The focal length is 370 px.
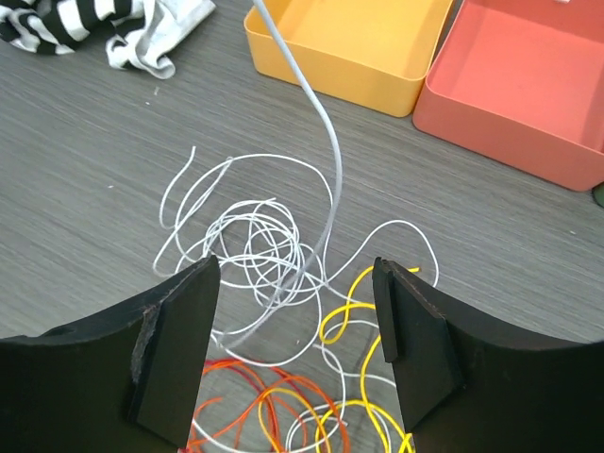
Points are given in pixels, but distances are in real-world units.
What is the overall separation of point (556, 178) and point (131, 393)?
385 mm

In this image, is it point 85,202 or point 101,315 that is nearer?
point 101,315

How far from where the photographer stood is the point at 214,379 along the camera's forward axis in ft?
0.987

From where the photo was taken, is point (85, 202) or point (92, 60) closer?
point (85, 202)

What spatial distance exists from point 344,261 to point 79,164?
11.24 inches

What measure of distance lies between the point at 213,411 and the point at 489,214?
0.968ft

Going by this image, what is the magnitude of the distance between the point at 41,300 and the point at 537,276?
44.0cm

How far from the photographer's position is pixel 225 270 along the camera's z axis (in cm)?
33.2

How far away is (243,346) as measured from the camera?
1.015 feet

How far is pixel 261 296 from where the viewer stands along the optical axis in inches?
12.71

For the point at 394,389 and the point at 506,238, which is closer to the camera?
the point at 394,389

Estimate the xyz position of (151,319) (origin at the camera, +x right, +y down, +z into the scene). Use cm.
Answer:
(-3.6, 2.2, 8.6)

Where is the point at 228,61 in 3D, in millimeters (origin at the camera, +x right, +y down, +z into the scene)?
(-83, -184, 411)

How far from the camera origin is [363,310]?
31.6 centimetres

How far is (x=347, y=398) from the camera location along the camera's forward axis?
11.53 inches

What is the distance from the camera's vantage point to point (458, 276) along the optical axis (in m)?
0.322

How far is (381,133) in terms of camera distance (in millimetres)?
373

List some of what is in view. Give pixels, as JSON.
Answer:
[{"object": "white cable", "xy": [339, 162]}]
